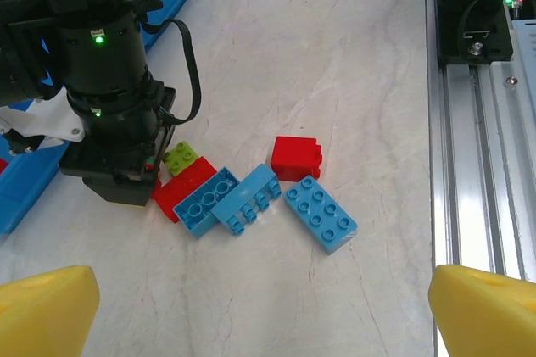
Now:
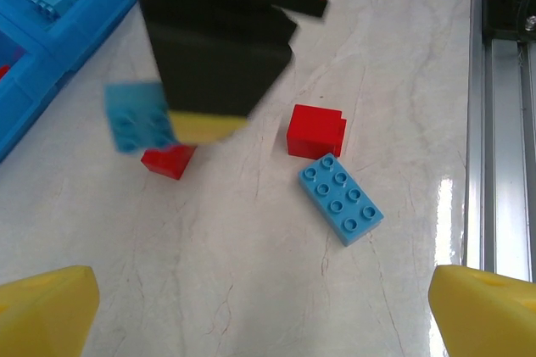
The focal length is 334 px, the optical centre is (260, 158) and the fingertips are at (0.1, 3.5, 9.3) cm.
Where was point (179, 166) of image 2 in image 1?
[182, 198]
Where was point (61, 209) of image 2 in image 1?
[83, 243]
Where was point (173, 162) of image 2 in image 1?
[176, 195]
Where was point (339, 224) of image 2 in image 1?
[319, 235]
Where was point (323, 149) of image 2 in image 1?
[303, 172]
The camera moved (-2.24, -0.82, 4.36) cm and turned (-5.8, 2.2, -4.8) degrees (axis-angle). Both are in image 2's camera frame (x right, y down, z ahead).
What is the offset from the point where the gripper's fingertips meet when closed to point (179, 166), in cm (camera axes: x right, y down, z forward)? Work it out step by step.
Same point in image 1: (182, 198)
Lens distortion: small
With the camera's turn undone = (182, 198) rotated by (5.8, -2.2, 4.8) degrees = (167, 157)
Disparity in x = 167 − 179 = -12 px
Pixels from centre = 167 − 260 = -93 px
Depth = (focal length × move right − pixels from centre × move ahead) ÷ disparity = (334 × (-2.24) − (-93) × 4.36) ÷ (-12) = (-748.16 − (-405.48)) ÷ (-12) = -342.68 ÷ (-12) = 28.6 cm
Right of the camera = (x − centre x) × depth ÷ focal length = (179 − 260) × 28.6 ÷ 334 = -6.9 cm
Down from the camera = (y − centre y) × depth ÷ focal length = (166 − 158) × 28.6 ÷ 334 = 0.7 cm
From the fingertips = (right, down, depth) − fingertips = (-6.9, 0.7, 28.6) − (0.1, 3.5, 9.3) = (-7.0, -2.8, 19.3) cm
Between the fingers? no
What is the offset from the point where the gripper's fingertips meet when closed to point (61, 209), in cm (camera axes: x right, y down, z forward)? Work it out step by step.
Same point in image 1: (83, 243)
Lens distortion: small
With the camera's turn undone = (83, 243) rotated by (5.8, -2.2, 4.8) degrees = (65, 194)
Disparity in y = 194 − 209 = -15 px
Pixels from centre = 194 − 158 = 36 px
Depth = (focal length × move down − pixels from centre × move ahead) ÷ disparity = (334 × (-0.82) − 36 × 4.36) ÷ (-15) = (-273.88 − 156.96) ÷ (-15) = -430.84 ÷ (-15) = 28.7 cm
Right of the camera ≈ -17.3 cm
Down from the camera ≈ 4.5 cm
From the fingertips = (right, down, depth) − fingertips = (-17.3, 4.5, 28.7) − (0.1, 3.5, 9.3) = (-17.4, 1.0, 19.4) cm
Between the fingers? no
